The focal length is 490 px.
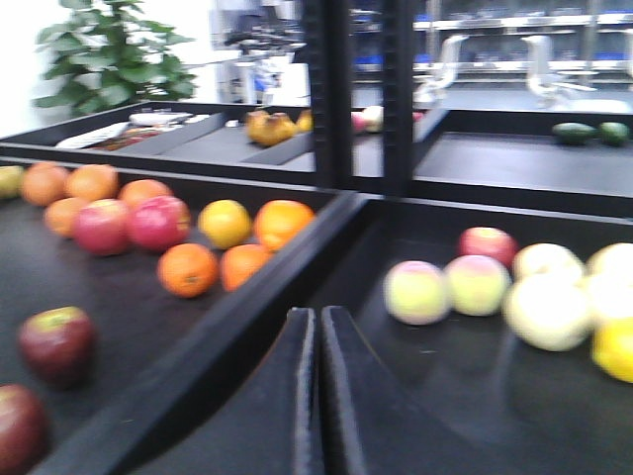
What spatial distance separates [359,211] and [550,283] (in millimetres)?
331

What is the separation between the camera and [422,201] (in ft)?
2.682

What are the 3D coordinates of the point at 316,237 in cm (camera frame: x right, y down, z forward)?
(0.3, 2.3, 70.0)

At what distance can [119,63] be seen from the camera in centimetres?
268.3

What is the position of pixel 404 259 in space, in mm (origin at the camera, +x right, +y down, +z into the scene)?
(144, 60, 778)

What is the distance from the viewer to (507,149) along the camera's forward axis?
1.313 metres

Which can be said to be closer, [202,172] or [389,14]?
[389,14]

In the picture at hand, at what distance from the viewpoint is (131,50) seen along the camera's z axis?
8.926 feet

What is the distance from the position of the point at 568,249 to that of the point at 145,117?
147.8 cm

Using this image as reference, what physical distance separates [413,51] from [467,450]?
0.811 m

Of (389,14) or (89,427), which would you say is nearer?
(89,427)

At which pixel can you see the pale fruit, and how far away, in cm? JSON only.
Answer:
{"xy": [549, 308], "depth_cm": 52.8}

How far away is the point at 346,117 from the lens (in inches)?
35.03

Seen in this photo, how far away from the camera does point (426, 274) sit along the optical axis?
0.602 meters

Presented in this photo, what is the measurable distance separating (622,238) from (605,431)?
35.6 centimetres

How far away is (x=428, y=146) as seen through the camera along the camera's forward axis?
129.5 cm

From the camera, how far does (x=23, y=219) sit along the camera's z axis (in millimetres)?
1008

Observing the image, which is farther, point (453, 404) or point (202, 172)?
point (202, 172)
